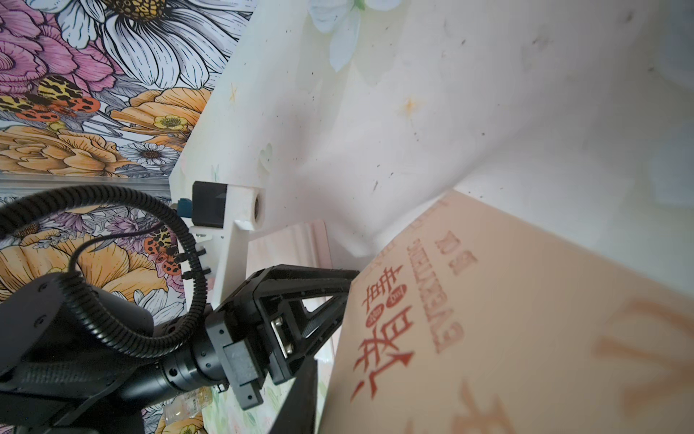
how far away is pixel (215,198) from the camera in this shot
18.4cm
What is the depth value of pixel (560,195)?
12.7cm
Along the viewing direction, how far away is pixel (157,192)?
77.3cm
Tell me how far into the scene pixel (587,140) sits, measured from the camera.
11.9cm
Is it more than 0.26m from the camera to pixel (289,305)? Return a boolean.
False
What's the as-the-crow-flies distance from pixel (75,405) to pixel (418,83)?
30.4cm
